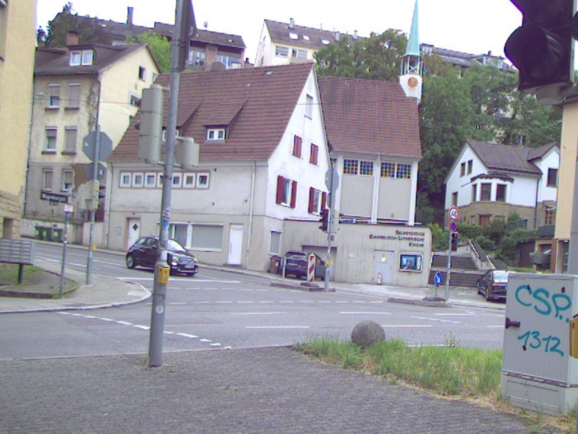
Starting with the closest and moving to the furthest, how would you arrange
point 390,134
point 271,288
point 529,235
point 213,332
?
point 213,332 → point 271,288 → point 529,235 → point 390,134

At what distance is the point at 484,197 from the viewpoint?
61.8 metres

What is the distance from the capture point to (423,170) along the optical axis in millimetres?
76115

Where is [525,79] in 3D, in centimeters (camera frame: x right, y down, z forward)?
(116, -64, 335)

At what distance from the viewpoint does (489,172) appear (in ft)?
203

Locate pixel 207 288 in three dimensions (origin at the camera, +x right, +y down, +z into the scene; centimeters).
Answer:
(-250, 213, 2097)

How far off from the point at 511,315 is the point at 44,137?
47989mm

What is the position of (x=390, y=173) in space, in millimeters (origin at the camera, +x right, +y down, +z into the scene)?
(8490, -3436, 57134)

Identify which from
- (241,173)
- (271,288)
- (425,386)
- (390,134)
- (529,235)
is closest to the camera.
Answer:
(425,386)

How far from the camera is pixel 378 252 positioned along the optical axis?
3969cm

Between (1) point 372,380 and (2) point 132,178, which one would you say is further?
(2) point 132,178

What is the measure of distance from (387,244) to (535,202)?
29.0m

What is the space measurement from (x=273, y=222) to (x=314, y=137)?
25.1 feet

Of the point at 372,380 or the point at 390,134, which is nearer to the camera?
the point at 372,380

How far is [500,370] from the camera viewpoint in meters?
6.79

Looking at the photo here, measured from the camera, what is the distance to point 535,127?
667 cm

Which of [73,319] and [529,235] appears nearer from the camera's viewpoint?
[73,319]

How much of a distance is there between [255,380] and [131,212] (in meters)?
38.4

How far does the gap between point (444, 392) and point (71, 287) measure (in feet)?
47.4

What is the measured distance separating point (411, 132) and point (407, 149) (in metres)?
2.55

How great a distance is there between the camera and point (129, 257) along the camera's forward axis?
29.8 m

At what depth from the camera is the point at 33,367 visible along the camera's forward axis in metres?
7.44

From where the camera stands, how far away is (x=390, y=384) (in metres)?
7.23
